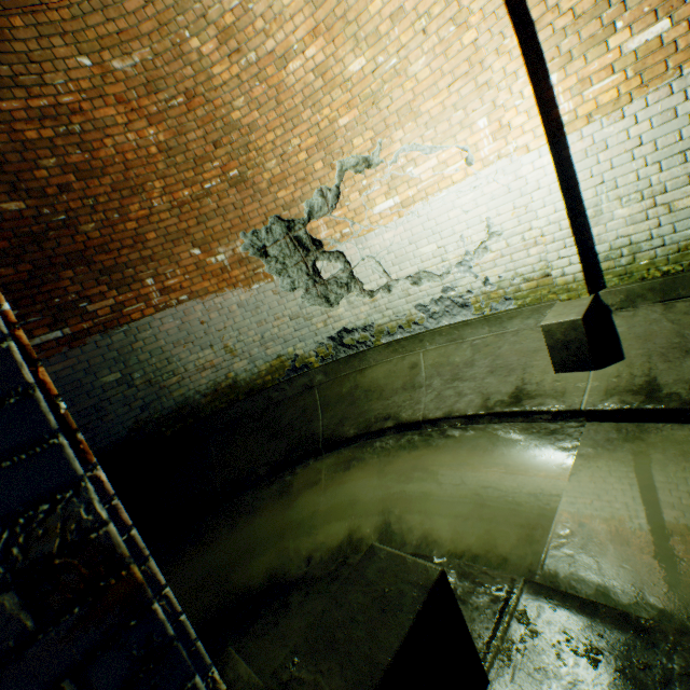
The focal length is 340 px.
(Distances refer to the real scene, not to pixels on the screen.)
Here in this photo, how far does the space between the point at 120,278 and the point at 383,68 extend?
4.13 metres

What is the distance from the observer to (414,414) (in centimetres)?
388

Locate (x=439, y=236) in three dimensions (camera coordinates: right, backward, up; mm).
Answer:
(1205, -4406, 1384)

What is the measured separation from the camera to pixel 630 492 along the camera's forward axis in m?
2.06

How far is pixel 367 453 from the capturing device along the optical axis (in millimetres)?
3732

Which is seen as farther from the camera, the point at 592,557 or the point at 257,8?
the point at 257,8

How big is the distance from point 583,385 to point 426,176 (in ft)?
9.52

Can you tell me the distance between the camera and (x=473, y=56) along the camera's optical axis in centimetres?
343

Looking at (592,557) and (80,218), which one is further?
(80,218)

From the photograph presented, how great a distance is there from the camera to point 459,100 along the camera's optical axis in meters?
3.70

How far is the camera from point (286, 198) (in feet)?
16.0

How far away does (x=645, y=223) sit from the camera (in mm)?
3232

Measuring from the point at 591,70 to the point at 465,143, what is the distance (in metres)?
1.18

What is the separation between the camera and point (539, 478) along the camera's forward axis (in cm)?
245

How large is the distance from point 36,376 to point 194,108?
4.47 metres

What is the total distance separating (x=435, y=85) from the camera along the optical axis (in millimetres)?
3727

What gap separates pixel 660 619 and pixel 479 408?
208 cm

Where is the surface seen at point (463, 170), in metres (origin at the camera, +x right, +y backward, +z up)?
(1.37, -3.99, 2.01)

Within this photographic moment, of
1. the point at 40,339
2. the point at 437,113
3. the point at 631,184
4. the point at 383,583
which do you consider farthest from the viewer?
the point at 40,339

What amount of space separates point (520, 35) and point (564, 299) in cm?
253

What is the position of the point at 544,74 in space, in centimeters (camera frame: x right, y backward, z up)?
(187, -323, 253)

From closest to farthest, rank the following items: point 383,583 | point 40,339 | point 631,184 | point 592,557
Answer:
point 383,583, point 592,557, point 631,184, point 40,339

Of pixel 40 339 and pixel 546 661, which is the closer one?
pixel 546 661
